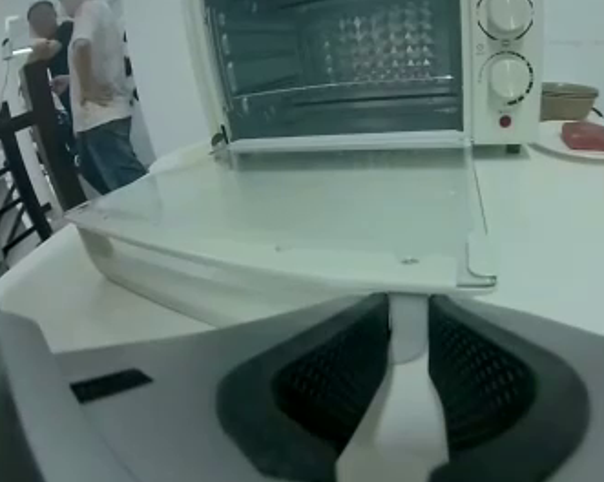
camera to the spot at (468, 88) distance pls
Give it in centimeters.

It's 20.0 centimeters away.

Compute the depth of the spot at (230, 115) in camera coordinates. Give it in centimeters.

It's 38.0 centimeters away.

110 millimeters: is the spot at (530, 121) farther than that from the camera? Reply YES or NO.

YES

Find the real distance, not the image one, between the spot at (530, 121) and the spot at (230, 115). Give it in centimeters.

My estimate is 38.2 centimeters.

